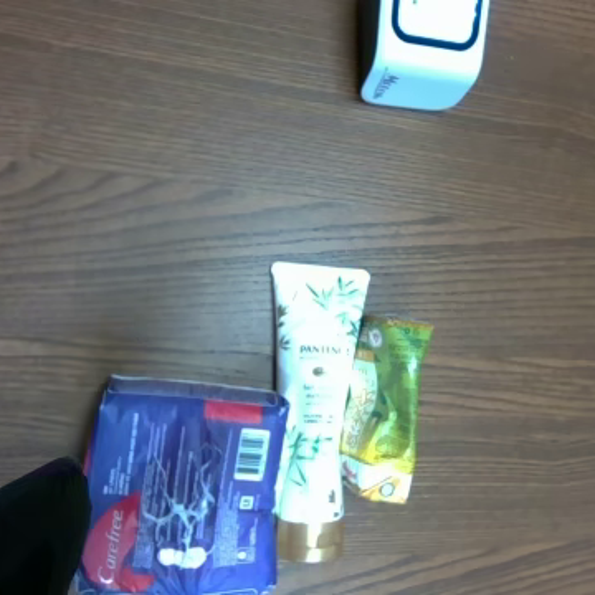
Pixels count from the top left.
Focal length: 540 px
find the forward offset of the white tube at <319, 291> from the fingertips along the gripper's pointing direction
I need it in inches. about 11.9 in
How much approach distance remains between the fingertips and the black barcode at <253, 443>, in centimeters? about 20.2 cm
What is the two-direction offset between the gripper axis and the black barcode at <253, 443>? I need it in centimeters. 7.0 cm left, then 16.6 cm down
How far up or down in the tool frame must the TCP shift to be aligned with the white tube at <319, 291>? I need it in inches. 4.1 in down
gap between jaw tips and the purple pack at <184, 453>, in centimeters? about 27.1 cm
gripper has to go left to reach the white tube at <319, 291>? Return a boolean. true
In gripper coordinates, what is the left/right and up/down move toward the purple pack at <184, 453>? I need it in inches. 4.4 in left, then 6.4 in down
